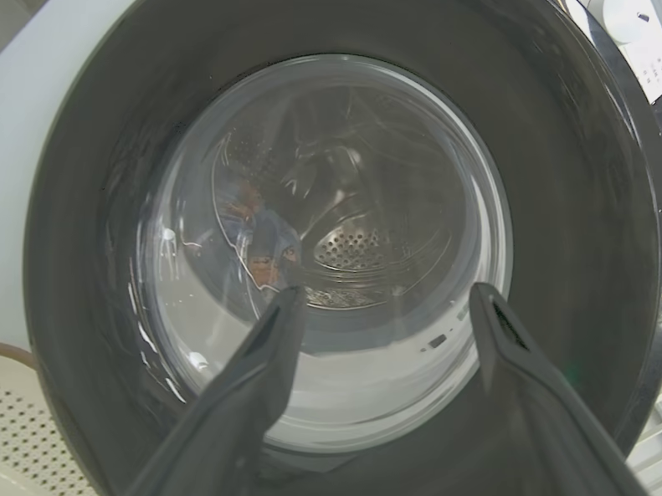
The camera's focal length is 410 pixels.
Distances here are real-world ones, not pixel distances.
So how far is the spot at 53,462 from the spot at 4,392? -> The Euclidean distance from the spot at 53,462 to the spot at 4,392 measures 95 mm.
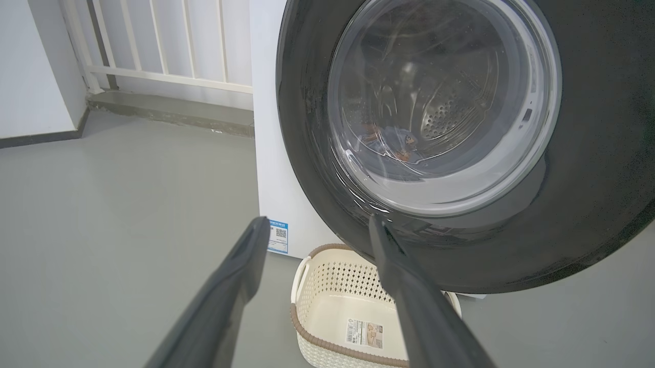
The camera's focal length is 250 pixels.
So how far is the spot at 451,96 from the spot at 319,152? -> The Euclidean distance from the spot at 451,96 to the spot at 319,152 measures 251 mm.
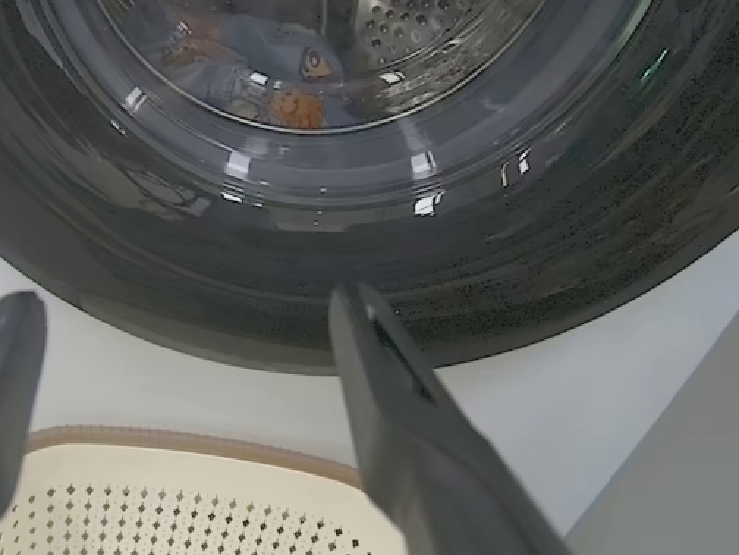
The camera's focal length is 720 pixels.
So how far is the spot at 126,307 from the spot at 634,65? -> The Euclidean distance from the spot at 126,307 to the spot at 634,65 measures 285 mm.
